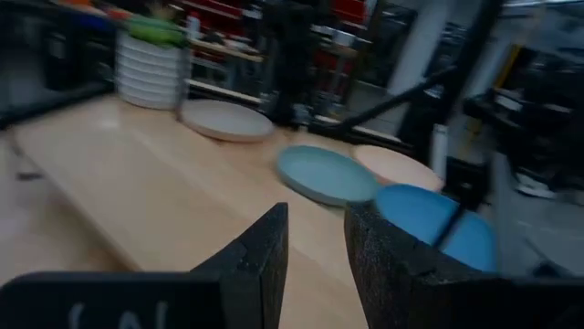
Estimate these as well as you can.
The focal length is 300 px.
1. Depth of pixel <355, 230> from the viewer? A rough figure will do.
92 mm.
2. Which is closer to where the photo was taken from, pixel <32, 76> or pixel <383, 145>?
Pixel <383, 145>.
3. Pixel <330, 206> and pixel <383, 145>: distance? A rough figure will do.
403 mm.
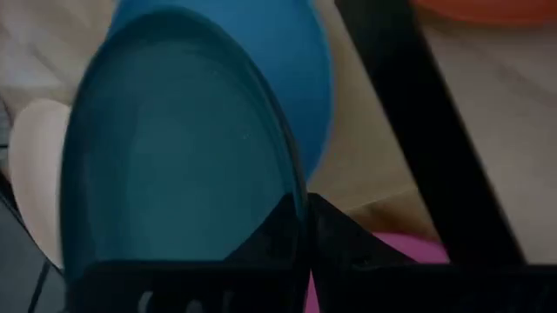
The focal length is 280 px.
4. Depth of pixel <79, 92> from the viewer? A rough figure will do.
172 mm.
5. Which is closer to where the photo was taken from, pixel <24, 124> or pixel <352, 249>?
Pixel <352, 249>.
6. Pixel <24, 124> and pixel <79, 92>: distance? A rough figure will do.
194 mm.
